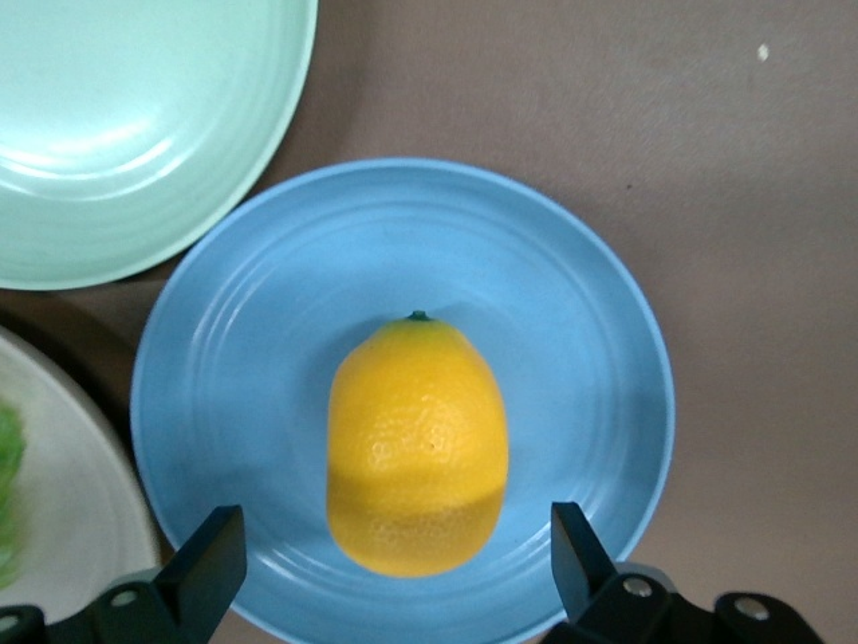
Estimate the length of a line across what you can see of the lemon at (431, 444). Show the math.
True size ≈ 5.9 cm
Edges: (329, 444), (507, 444)
Size in the image = 507 - 329 = 178 px
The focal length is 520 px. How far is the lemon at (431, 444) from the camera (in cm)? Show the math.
Depth = focal length × true size / size in the image = 520 × 5.9 / 178 = 17.2 cm
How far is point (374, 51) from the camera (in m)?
0.182
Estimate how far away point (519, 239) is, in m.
0.186
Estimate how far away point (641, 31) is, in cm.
17.9
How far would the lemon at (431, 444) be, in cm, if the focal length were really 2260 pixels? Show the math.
Depth = focal length × true size / size in the image = 2260 × 5.9 / 178 = 74.9 cm
